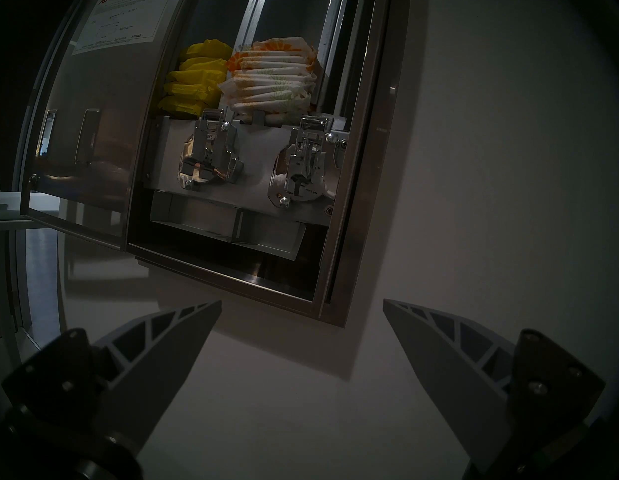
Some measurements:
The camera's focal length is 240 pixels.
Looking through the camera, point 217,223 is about 30 centimetres away.
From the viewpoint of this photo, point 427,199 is 27 centimetres away.
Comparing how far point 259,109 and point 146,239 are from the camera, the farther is point 146,239.
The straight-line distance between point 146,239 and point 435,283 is 38 centimetres.
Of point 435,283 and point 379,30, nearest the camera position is point 379,30.
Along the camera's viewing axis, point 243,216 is 28 centimetres out.
